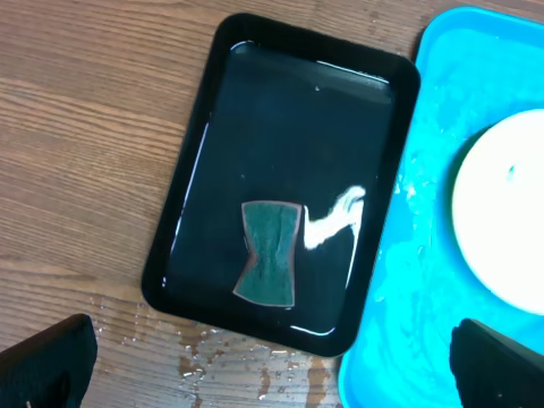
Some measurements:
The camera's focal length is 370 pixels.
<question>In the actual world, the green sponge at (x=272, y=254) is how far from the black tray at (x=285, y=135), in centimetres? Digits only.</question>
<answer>11.4</answer>
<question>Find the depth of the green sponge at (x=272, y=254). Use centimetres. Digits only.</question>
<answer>32.1</answer>
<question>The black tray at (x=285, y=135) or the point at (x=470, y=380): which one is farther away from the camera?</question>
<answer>black tray at (x=285, y=135)</answer>
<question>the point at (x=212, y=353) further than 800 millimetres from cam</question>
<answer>no</answer>
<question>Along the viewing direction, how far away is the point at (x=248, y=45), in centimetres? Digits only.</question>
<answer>35.6</answer>
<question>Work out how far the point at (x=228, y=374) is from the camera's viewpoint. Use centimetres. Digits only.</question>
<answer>33.7</answer>
